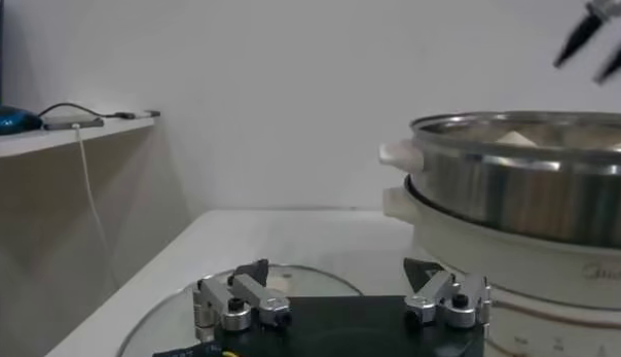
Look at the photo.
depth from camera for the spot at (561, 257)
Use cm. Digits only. 25.3
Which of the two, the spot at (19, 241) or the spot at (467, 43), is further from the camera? spot at (19, 241)
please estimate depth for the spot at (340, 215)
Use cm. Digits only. 70.2
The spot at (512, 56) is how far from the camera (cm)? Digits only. 61.5
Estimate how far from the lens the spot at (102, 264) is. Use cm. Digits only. 84.7
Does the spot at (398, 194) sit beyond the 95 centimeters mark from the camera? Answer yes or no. no
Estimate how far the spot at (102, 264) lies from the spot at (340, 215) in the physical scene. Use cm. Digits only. 61.7
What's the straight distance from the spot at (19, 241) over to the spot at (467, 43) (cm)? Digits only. 112.3
